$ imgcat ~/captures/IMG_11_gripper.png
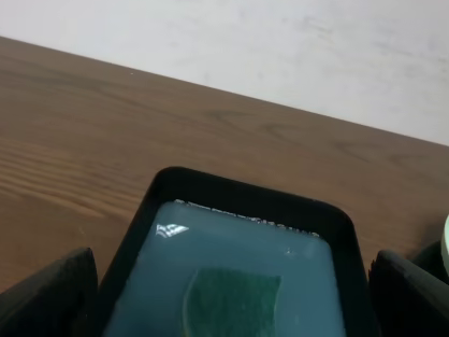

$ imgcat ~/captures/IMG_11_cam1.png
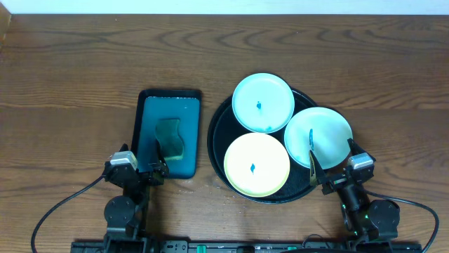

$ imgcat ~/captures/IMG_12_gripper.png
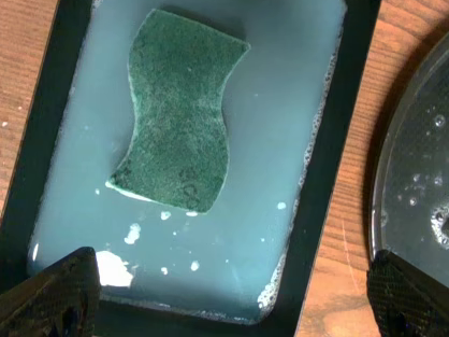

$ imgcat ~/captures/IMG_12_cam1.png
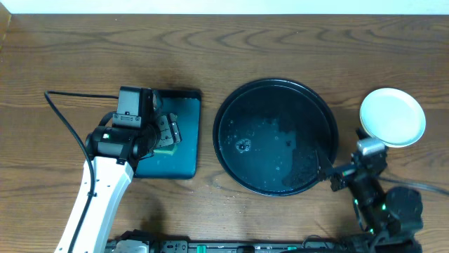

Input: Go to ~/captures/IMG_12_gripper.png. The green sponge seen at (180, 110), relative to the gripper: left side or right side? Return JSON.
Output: {"answer": "left"}
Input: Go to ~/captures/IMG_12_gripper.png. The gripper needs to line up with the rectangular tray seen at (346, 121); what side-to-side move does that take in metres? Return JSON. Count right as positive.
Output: {"right_m": 0.074}
